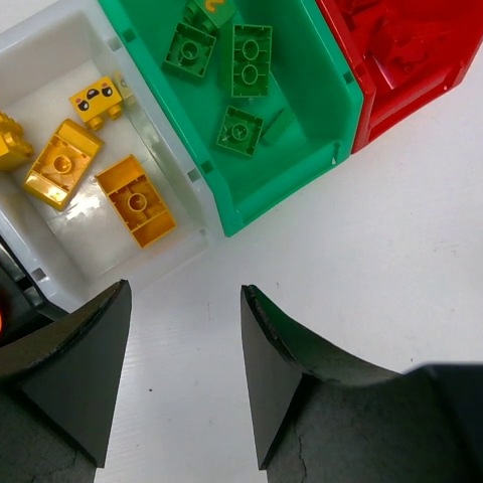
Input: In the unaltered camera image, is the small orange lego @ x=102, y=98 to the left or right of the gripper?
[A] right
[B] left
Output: B
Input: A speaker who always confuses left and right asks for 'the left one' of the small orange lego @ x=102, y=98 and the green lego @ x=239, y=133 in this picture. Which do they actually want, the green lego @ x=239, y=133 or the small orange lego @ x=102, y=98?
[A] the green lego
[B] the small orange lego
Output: A
